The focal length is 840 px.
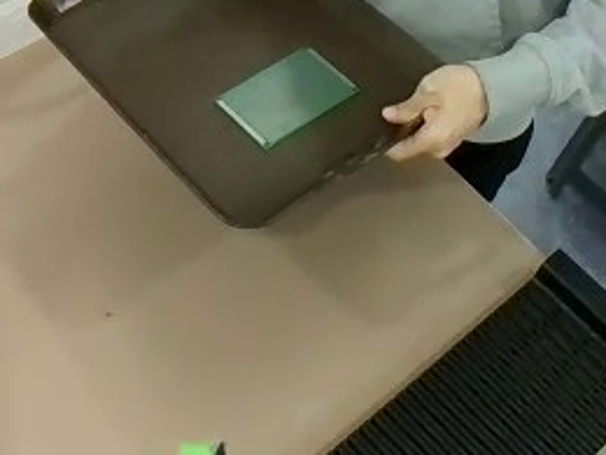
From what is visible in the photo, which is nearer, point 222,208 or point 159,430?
point 222,208

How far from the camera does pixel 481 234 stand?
910 mm

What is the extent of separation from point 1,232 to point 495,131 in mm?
554

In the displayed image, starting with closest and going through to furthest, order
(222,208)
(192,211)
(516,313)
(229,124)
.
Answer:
(222,208) < (229,124) < (516,313) < (192,211)

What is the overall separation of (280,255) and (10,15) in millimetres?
452

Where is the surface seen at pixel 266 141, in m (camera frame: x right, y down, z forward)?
(-0.034, -0.079, 0.770)

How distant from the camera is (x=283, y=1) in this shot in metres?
0.886

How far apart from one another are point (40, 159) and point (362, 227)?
390 mm

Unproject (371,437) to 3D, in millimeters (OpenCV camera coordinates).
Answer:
(62, 199, 781)

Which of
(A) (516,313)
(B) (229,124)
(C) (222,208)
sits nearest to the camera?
(C) (222,208)

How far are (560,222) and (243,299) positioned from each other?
1276 mm

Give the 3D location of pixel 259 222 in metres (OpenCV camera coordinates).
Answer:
(-0.037, -0.004, 0.713)

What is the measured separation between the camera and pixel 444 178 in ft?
3.114

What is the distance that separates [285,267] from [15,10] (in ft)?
1.518

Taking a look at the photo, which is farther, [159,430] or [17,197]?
[17,197]

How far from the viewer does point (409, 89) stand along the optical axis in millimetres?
821

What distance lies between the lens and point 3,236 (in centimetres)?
91.9

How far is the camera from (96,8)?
2.825ft

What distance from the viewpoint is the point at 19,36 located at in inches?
40.18

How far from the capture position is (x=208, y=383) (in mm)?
830

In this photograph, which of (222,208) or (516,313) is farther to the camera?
(516,313)

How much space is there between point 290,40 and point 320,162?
16.2 centimetres

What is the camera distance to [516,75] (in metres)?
0.759
